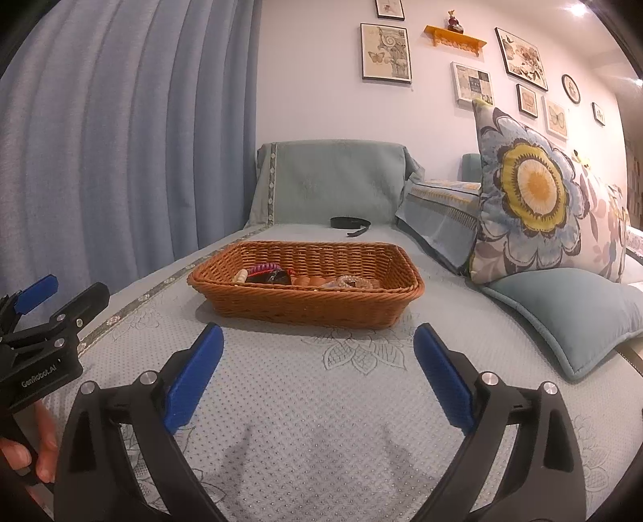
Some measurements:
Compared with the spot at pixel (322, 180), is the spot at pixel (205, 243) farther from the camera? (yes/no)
no
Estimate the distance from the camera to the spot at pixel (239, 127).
approx. 1110 mm
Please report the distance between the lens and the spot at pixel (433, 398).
approx. 176 mm
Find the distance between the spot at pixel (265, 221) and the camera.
approx. 1221 mm
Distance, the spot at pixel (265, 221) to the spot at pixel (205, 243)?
approx. 378 mm
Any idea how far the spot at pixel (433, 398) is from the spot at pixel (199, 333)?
approx. 269 mm
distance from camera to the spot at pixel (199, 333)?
approx. 273 mm
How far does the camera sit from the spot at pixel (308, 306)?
approx. 271 mm
